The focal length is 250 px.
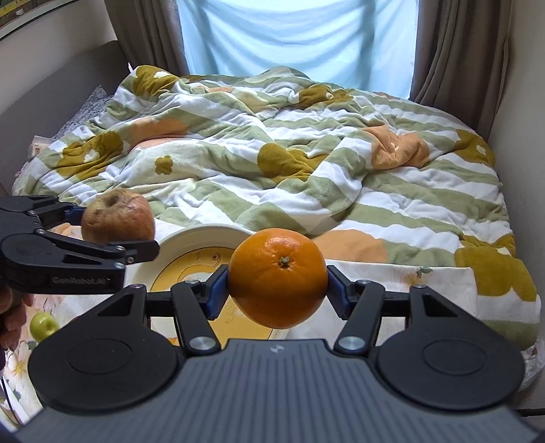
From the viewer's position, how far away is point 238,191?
65.0 cm

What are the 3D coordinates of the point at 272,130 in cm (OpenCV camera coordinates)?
(-1.1, -26.5, 82.6)

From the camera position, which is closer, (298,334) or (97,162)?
(298,334)

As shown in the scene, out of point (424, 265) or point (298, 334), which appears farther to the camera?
point (424, 265)

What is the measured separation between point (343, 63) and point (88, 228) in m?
1.335

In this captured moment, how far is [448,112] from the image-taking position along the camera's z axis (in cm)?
95.2

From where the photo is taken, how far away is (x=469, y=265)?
0.373 m

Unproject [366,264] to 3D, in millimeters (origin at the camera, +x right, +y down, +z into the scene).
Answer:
(114, 70, 302)

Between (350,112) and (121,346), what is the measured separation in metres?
0.941

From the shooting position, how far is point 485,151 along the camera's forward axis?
0.682 metres

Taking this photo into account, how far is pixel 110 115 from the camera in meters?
0.886

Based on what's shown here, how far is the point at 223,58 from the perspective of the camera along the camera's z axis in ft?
4.239

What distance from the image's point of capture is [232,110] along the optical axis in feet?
2.724

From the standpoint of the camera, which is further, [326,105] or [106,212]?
[326,105]

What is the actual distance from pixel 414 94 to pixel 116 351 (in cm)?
136.4

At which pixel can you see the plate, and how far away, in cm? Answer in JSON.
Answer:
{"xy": [191, 245], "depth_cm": 31.0}

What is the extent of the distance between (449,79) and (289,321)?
1.231m

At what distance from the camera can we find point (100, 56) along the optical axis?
40.56 inches
